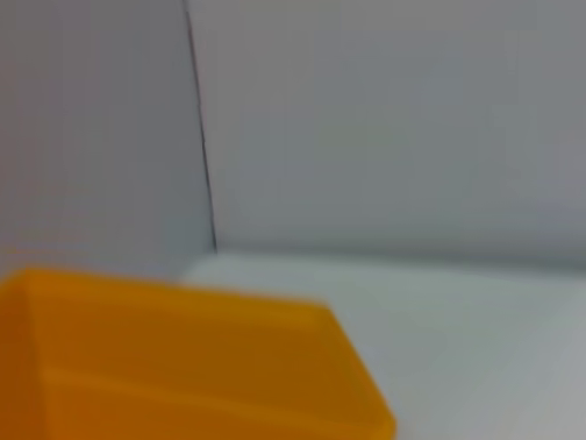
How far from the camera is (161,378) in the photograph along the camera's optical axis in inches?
15.13

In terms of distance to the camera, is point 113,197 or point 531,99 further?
point 531,99

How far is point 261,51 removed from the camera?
67.9 centimetres

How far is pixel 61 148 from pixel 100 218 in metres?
0.070

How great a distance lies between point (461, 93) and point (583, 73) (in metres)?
0.104

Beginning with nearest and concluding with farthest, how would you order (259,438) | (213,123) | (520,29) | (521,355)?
(259,438), (521,355), (520,29), (213,123)

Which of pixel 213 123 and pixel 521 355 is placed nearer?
pixel 521 355

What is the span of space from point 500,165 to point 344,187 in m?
0.150

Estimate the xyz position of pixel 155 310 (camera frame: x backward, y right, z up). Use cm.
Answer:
(-37.5, -7.3, -4.8)

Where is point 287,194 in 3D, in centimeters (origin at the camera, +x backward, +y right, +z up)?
(-72.4, -0.5, 2.6)

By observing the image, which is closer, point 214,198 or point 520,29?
point 520,29

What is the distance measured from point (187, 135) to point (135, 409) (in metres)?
0.349

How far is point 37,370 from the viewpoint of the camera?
40.6 centimetres

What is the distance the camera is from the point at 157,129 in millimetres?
631

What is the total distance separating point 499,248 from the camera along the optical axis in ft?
2.266

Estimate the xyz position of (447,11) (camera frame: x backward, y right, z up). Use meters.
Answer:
(-0.628, 0.135, 0.183)

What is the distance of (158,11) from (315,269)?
0.275 meters

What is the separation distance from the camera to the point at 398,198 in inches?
27.47

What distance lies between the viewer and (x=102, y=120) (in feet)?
1.803

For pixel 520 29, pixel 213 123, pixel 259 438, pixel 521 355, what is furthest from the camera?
pixel 213 123

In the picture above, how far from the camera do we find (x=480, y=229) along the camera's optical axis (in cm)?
68.9

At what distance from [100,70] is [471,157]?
34.1 cm

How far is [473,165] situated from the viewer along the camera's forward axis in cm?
66.9
